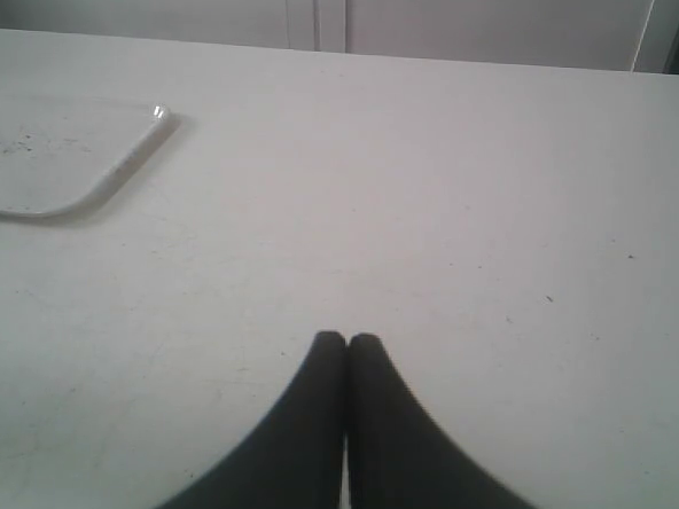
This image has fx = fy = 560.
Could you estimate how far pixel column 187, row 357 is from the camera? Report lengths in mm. 325mm
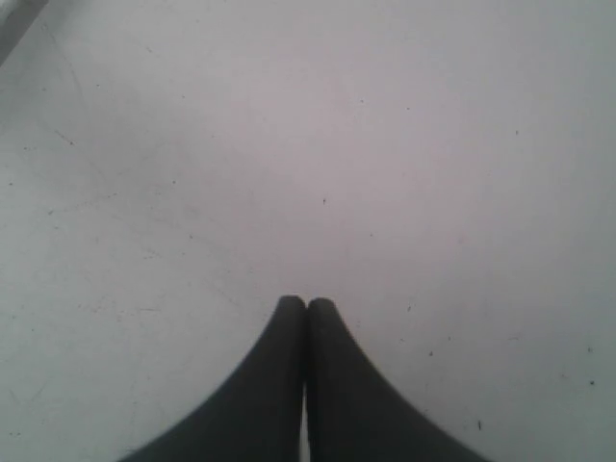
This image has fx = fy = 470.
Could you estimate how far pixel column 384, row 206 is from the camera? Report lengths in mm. 284mm
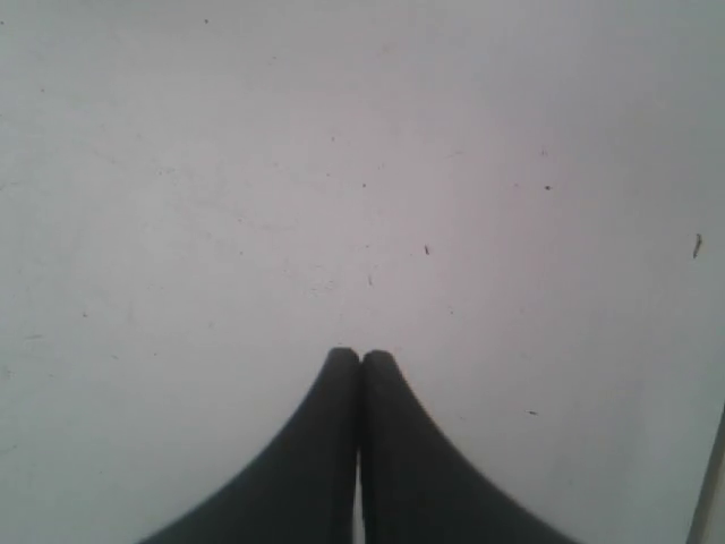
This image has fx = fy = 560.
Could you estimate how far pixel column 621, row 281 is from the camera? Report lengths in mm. 322mm
